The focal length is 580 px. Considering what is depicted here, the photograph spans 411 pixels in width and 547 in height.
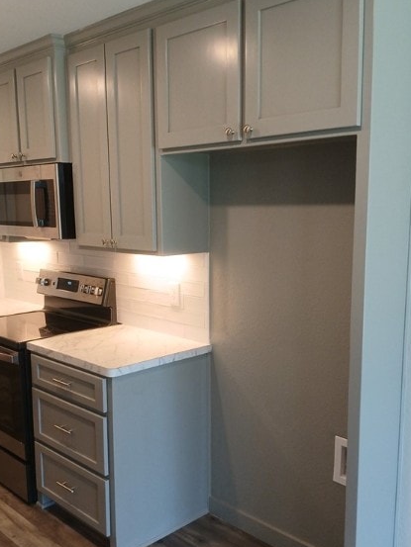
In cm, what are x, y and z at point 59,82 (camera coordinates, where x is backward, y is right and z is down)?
(-304, -75, -99)

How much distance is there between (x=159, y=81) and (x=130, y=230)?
2.28ft

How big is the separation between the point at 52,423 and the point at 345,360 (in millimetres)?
1454

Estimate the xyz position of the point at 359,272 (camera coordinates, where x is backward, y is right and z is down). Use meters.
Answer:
(-1.96, 0.51, 0.00)

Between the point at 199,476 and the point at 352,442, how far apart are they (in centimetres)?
115

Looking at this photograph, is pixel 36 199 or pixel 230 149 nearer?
pixel 230 149

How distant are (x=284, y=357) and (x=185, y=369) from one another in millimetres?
512

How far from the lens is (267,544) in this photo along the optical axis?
8.99ft

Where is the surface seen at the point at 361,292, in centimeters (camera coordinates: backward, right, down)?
(-196, 52, 6)

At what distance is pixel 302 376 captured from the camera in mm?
2532

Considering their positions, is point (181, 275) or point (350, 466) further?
point (181, 275)

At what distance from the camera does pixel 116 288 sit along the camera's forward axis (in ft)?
11.0

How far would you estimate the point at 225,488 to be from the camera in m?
2.93

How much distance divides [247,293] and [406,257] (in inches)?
30.9

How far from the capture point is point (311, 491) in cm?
256

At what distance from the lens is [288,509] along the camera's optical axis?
8.70 feet

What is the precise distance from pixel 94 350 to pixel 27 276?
5.26ft

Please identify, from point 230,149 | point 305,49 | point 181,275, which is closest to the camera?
point 305,49

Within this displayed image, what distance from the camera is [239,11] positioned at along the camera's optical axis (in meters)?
2.20

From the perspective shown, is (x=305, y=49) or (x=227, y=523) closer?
(x=305, y=49)

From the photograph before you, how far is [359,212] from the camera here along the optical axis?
1941 mm

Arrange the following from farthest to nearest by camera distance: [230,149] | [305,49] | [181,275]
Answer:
[181,275]
[230,149]
[305,49]

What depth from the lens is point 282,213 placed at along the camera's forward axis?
2.54 metres
